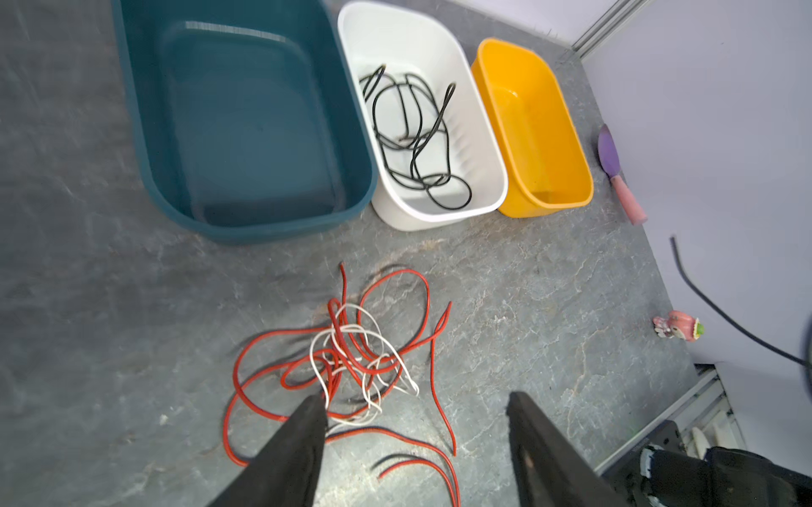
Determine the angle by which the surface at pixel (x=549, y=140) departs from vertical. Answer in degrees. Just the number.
8
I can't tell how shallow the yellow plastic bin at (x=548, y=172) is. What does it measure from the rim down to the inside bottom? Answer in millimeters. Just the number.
64
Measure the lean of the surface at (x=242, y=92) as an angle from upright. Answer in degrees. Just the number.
88
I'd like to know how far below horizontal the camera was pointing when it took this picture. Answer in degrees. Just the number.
60
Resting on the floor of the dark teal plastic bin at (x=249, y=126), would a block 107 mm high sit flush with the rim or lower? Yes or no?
no
